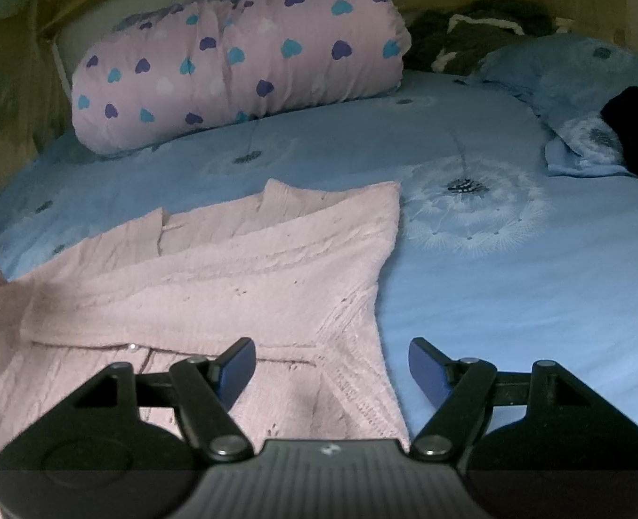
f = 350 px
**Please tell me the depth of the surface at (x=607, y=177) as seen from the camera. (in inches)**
12.1 in

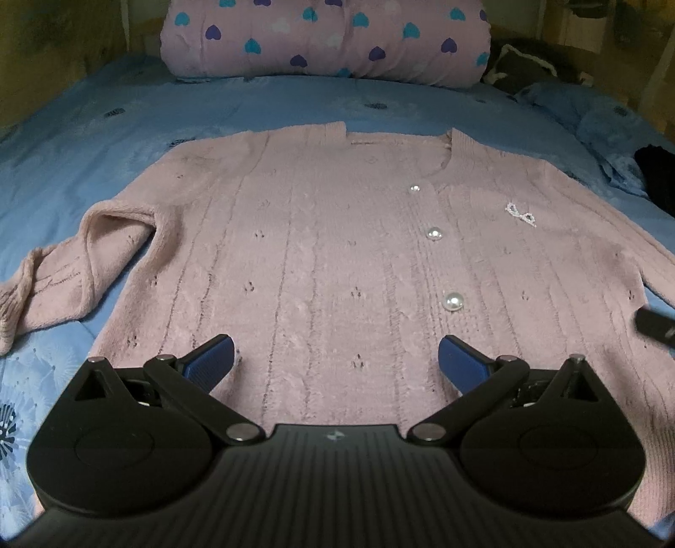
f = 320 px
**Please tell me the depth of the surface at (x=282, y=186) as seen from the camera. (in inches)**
11.5 in

